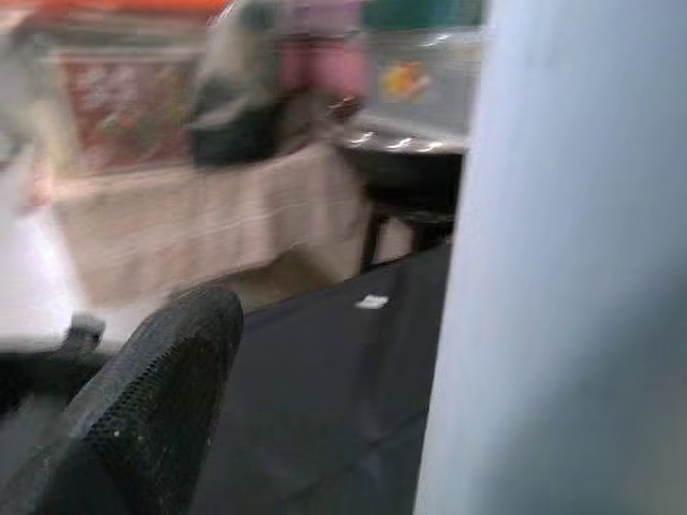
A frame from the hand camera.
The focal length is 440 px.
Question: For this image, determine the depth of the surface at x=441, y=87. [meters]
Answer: Around 0.606 meters.

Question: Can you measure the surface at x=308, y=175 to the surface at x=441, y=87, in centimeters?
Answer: Around 38.8 centimeters.

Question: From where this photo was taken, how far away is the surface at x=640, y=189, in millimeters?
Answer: Around 80 millimeters.

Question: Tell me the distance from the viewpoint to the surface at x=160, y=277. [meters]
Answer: Around 0.878 meters.

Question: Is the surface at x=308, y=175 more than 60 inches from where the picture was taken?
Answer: No.

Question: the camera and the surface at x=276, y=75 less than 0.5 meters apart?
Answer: No.

